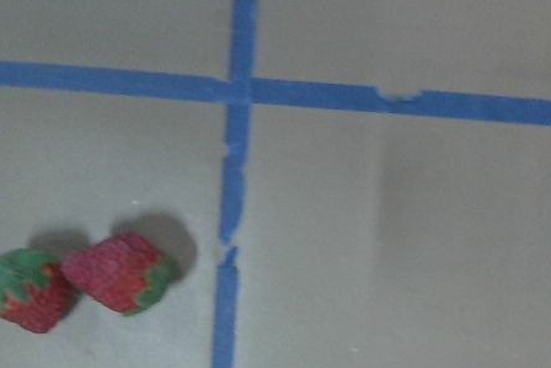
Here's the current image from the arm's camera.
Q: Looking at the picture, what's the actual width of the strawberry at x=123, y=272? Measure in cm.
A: 3.4 centimeters
